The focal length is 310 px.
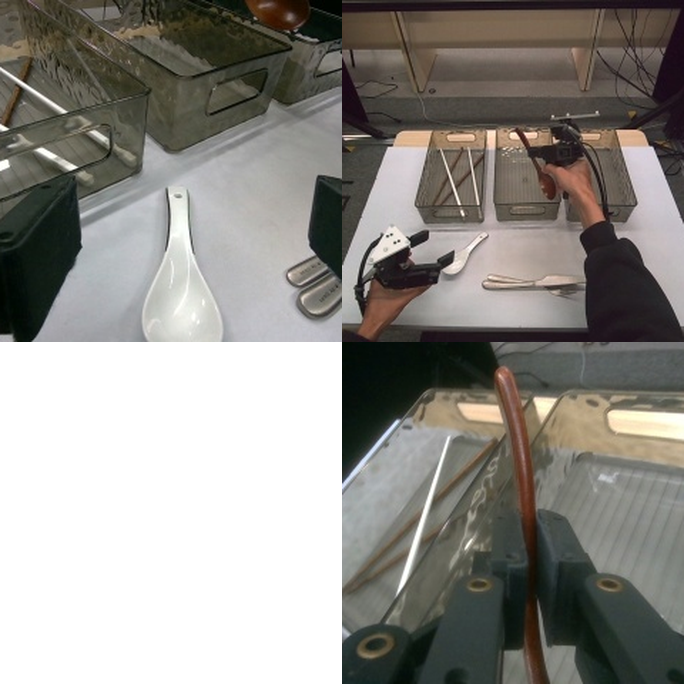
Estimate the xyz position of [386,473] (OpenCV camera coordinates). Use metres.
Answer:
(-0.145, -0.045, 0.349)

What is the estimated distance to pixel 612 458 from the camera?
30.7 centimetres

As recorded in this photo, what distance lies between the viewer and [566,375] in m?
1.520

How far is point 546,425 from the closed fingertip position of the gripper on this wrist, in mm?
171

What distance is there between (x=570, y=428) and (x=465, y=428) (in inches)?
6.28

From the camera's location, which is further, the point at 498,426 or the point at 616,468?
the point at 498,426

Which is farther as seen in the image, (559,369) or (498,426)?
(559,369)

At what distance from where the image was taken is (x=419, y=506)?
36.8 centimetres

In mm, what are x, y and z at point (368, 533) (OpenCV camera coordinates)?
(-166, 24, 348)

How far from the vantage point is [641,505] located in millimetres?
269

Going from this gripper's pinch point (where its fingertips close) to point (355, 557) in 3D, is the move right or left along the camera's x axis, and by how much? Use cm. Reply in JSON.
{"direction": "left", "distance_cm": 18.2}

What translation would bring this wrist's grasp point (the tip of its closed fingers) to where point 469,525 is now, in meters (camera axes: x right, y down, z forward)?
(-0.039, 0.003, 0.133)

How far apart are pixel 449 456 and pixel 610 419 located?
211mm

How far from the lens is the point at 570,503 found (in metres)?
0.295

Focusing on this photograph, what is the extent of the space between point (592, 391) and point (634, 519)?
11.3 centimetres

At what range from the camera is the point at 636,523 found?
26.2 cm

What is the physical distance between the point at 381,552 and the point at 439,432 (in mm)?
167

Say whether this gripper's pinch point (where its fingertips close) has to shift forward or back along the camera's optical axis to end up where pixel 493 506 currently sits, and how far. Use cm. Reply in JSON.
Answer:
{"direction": "forward", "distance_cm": 14.8}

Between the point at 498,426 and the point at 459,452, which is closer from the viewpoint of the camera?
the point at 498,426

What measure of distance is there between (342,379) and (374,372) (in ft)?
0.228

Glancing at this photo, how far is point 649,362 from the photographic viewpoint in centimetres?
136.8

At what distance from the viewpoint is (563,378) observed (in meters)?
1.513

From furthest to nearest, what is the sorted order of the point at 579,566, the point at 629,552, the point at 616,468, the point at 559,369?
the point at 559,369, the point at 616,468, the point at 629,552, the point at 579,566

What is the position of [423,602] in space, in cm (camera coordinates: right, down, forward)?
(-6.5, 6.5, 22.2)

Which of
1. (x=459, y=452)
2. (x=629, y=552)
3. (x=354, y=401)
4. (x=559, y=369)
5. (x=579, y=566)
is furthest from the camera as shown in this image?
(x=559, y=369)

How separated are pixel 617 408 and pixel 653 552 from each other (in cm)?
12.0

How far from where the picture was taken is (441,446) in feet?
1.333
